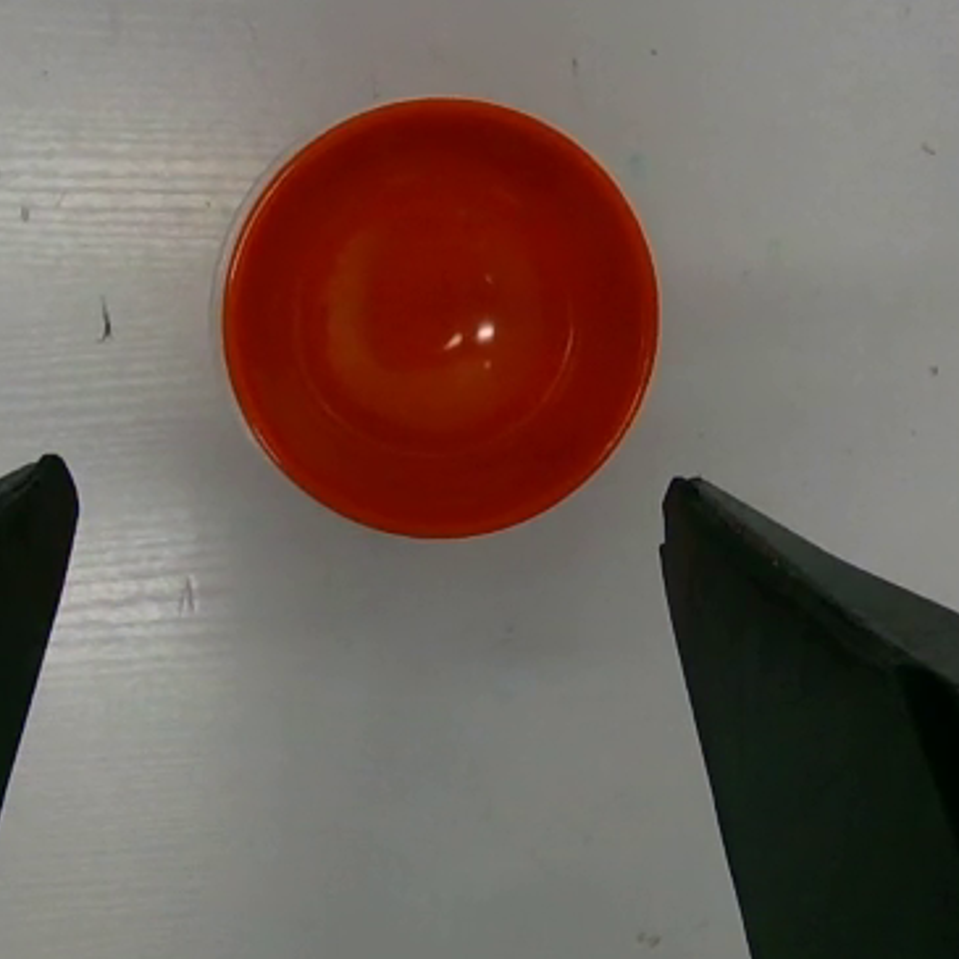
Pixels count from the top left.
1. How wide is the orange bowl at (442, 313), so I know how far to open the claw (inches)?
4.4
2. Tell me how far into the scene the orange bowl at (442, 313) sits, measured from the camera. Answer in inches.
11.6
